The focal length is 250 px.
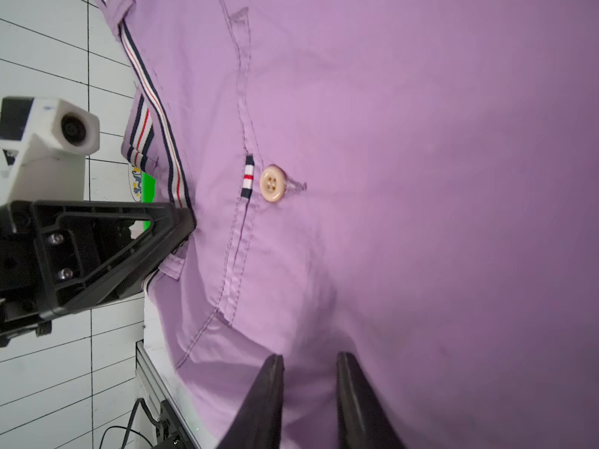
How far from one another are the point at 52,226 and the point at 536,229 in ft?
0.662

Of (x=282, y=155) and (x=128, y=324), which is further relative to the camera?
(x=128, y=324)

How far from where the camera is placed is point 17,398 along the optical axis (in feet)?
1.731

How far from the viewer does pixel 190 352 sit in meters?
0.168

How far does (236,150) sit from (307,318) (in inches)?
3.50

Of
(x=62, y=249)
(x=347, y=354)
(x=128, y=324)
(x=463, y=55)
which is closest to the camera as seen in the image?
(x=463, y=55)

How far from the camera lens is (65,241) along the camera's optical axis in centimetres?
14.2

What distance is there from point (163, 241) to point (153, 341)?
524mm

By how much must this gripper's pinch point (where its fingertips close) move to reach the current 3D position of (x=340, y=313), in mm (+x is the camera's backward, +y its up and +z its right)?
(-9, 16, 11)

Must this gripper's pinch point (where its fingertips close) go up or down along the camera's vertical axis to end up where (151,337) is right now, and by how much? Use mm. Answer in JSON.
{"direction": "down", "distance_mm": 184}

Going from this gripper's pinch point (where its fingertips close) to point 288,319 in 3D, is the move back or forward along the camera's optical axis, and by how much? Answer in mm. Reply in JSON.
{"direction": "forward", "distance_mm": 25}

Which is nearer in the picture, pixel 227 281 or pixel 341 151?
pixel 341 151

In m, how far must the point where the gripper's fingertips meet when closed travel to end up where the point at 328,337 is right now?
0.016

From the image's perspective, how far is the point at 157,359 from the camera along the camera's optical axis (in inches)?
21.67

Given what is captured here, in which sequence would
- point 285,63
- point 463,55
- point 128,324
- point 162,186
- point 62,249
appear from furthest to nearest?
1. point 128,324
2. point 162,186
3. point 62,249
4. point 285,63
5. point 463,55

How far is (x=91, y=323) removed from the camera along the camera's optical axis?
23.23 inches

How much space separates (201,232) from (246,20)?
0.115m

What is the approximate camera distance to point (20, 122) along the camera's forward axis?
4.96 inches

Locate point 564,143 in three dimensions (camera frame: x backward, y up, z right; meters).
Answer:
(-0.058, 0.019, 0.065)

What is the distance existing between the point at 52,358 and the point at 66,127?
2.141 ft

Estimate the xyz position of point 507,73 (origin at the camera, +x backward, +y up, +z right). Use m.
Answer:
(-0.063, 0.037, 0.055)

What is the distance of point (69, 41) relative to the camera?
0.498m

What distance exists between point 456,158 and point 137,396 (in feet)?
2.914

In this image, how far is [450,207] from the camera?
7.4 cm

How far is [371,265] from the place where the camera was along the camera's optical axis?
3.67 inches

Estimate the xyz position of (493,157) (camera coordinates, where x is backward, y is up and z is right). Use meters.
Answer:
(-0.066, 0.017, 0.054)

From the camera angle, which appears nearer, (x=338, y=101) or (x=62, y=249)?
(x=338, y=101)
